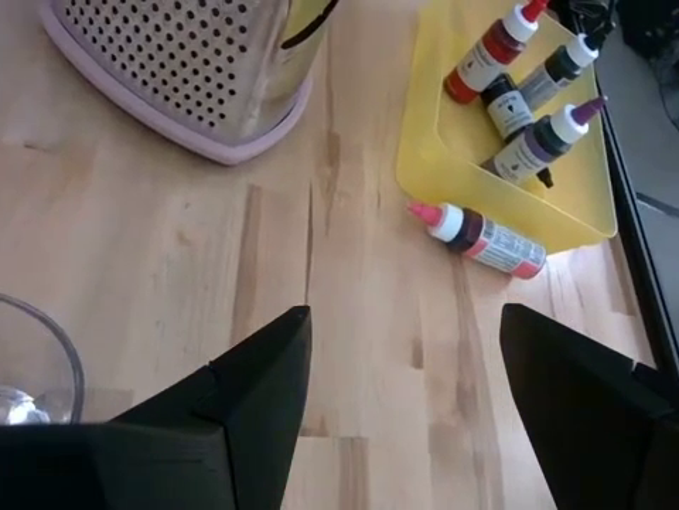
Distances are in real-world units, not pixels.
Length of the straight line joining pixel x=608, y=225 and pixel x=671, y=194?
~2605 millimetres.

how far apart pixel x=30, y=241 and pixel x=259, y=108
~137 millimetres.

I want to know how far pixel x=608, y=225 is from the camera.
~368 millimetres.

